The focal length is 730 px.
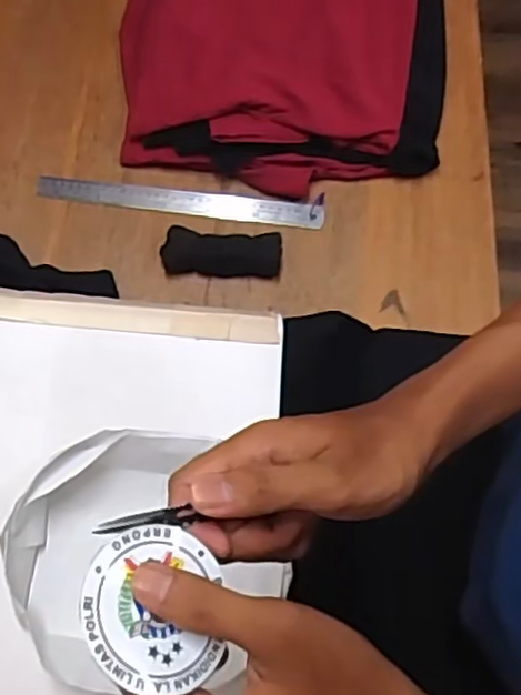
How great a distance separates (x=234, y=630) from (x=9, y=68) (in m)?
0.779

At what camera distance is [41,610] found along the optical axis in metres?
0.515

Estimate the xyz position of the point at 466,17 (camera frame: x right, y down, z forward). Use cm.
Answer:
(25.3, -41.3, 90.7)

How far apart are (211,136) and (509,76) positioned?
51.91 inches

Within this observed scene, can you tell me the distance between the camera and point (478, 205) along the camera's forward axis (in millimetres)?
834

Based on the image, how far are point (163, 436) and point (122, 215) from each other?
1.210 ft

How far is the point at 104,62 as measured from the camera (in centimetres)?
86.2

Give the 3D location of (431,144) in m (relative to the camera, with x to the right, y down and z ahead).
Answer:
(0.187, -0.227, 0.815)

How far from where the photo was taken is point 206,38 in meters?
0.798

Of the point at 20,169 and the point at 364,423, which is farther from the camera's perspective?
the point at 20,169

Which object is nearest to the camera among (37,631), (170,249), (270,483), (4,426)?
(270,483)

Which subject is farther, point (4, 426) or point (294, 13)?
point (294, 13)

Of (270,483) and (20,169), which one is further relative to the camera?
(20,169)

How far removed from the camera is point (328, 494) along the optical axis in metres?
0.334

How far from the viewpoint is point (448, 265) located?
0.814 metres

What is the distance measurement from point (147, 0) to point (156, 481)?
61.6 cm

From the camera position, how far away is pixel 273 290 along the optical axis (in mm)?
779

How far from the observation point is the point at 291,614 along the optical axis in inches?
12.35

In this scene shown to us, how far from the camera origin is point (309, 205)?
2.641ft

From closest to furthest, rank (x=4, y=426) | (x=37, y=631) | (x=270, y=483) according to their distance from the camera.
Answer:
(x=270, y=483), (x=37, y=631), (x=4, y=426)

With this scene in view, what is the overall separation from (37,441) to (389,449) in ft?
1.043

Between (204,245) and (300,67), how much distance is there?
238 mm

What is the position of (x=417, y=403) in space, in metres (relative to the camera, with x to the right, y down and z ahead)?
(0.076, 0.027, 0.375)
